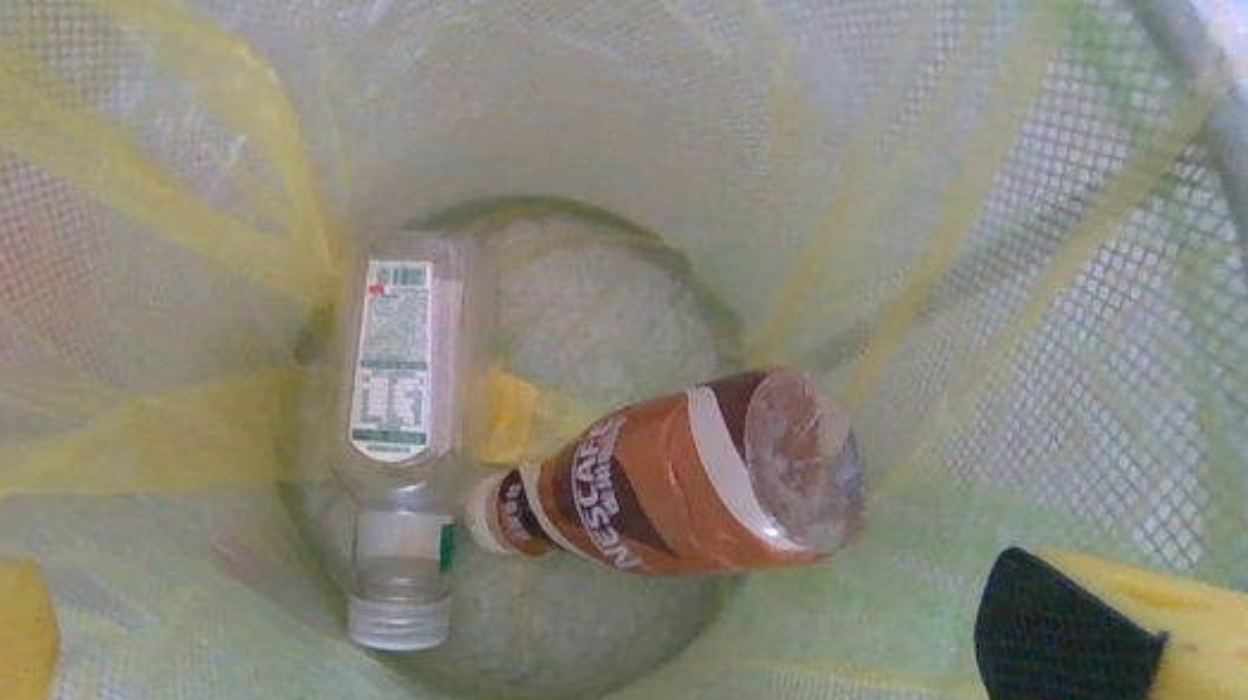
Query: Whats the length of the bottle near (413,325)
Use m.
Result: 0.161
Query: Any idea how wide the bottle near (413,325) is (m)?
Result: 0.048
